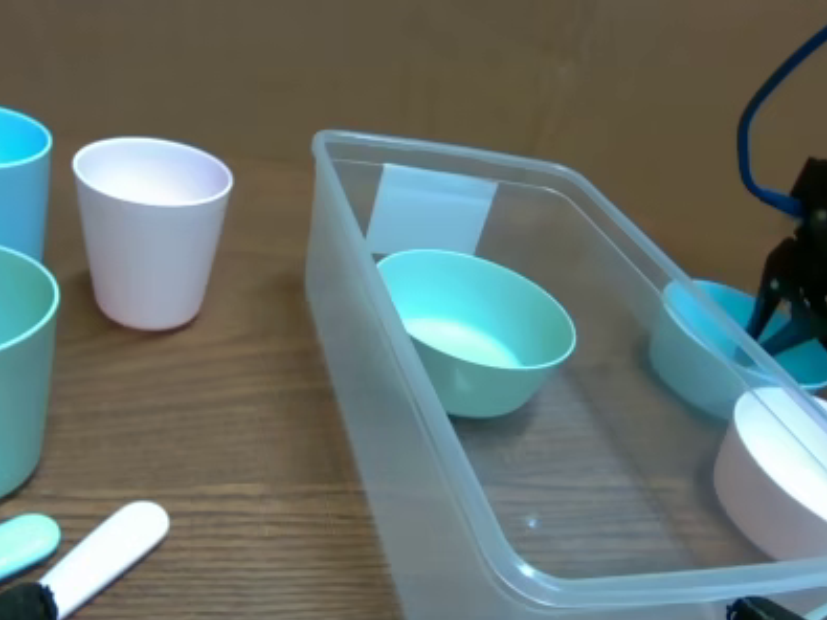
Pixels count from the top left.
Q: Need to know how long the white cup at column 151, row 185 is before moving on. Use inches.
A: Roughly 4.0in.
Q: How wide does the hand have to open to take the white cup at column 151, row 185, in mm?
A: Roughly 64mm.
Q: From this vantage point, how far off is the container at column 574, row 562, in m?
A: Roughly 0.322m.
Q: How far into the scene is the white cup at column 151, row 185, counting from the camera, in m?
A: Roughly 0.371m.
